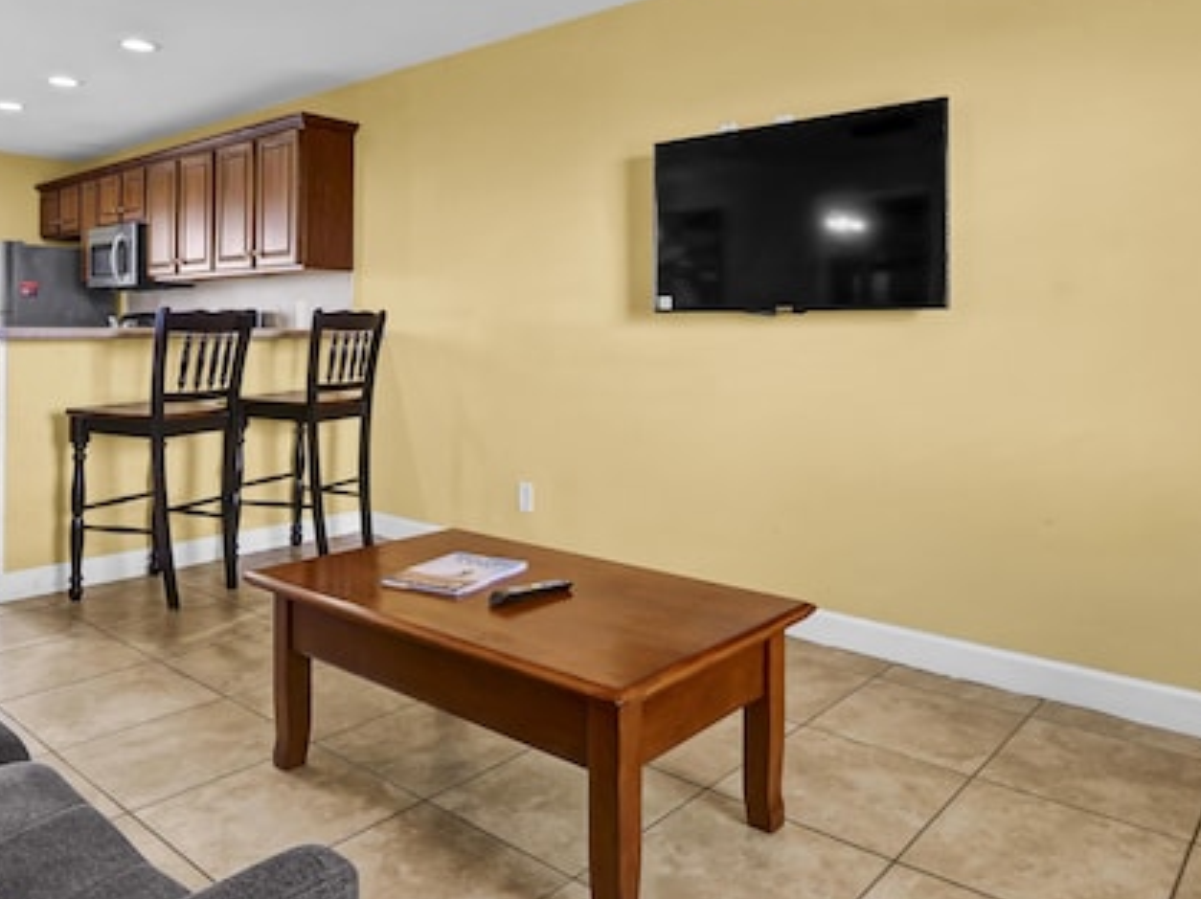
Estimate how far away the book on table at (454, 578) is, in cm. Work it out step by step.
Edges: (382, 584), (527, 563)
True size across the view ≈ 35.5 cm
Size in pixels = √((527 - 382)² + (584 - 563)²) = 147 px
Focal length ≈ 940 px
Distance from the camera = focal length · true size / size in pixels = 940 · 35.5 / 147 = 227.0 cm
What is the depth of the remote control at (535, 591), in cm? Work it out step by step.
Edges: (488, 601), (573, 584)
True size across the view ≈ 19.5 cm
Size in pixels = √((573 - 488)² + (601 - 584)²) = 87 px
Distance from the camera = focal length · true size / size in pixels = 940 · 19.5 / 87 = 210.7 cm
